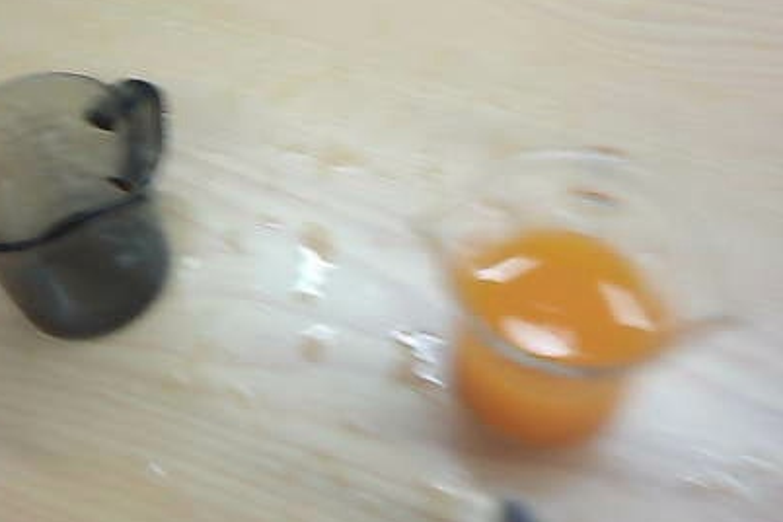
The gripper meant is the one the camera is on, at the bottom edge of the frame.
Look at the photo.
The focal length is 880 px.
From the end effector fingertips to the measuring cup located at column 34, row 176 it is 16.8cm.
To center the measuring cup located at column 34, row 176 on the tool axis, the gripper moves 6.8cm to the left and 4.8cm down.
